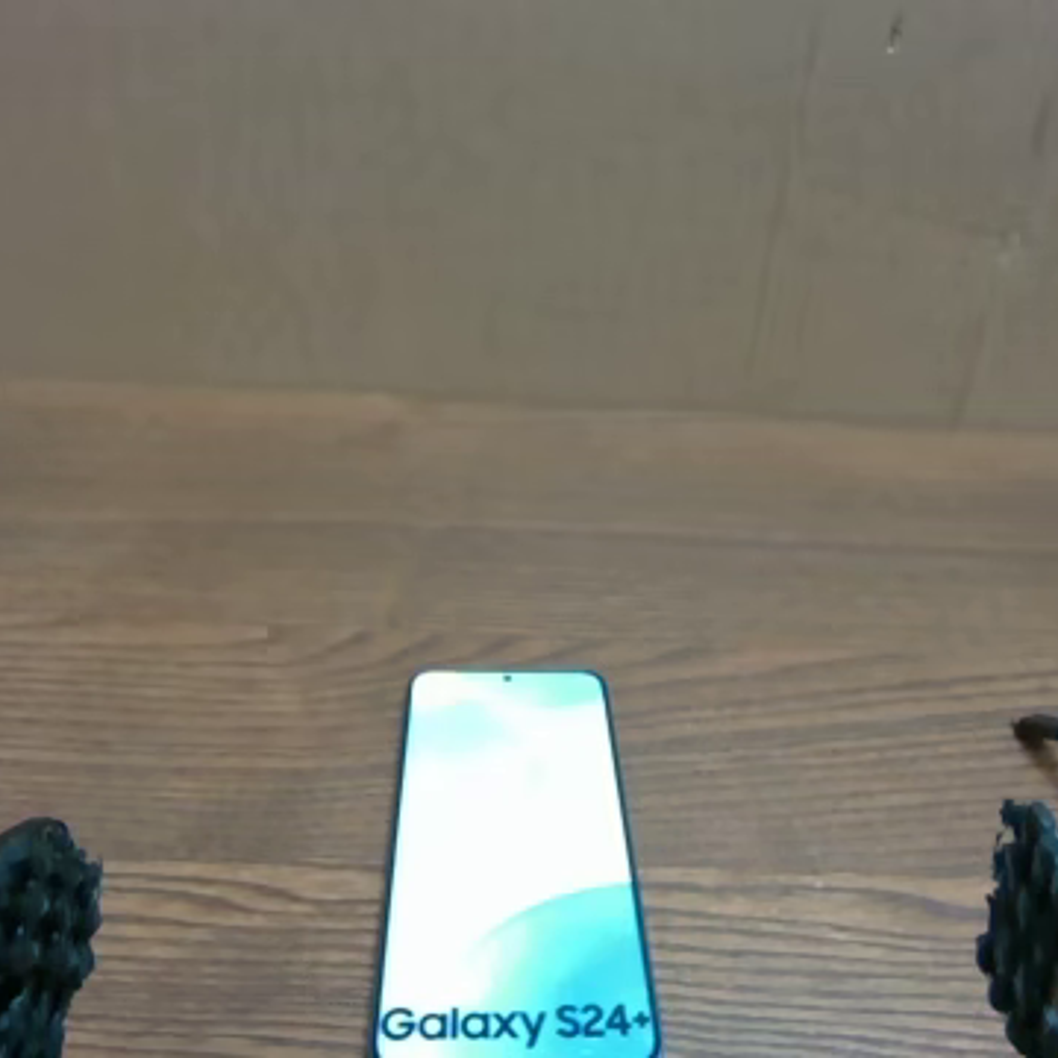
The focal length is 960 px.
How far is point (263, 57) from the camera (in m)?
0.527
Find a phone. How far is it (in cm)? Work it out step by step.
Location: (512, 941)
Opposite edges: (392, 864), (633, 864)
Span in the image = 633 − 392 = 241 px
Actual span ≈ 7.3 cm
Distance from the camera = focal length × actual span / span in the image = 960 × 7.3 / 241 = 29.1 cm
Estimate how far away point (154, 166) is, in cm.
55.3
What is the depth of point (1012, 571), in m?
0.481
